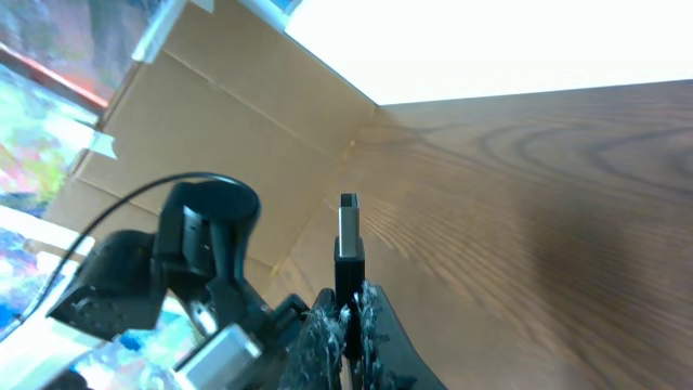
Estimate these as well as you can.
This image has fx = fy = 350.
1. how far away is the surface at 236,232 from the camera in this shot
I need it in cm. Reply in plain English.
From the lens, the surface at 236,232 is about 27.4 cm away.
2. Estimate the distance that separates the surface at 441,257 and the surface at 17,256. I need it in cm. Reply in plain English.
Between the surface at 441,257 and the surface at 17,256, the distance is 99.6 cm.
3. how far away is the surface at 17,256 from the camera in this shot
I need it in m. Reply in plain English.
The camera sees the surface at 17,256 at a depth of 0.852 m.
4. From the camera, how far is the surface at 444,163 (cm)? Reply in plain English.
Measured from the camera, the surface at 444,163 is 68.8 cm away.
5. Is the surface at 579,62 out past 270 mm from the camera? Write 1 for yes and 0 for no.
1
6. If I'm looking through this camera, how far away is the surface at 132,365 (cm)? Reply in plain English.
The estimated depth of the surface at 132,365 from the camera is 100.2 cm.
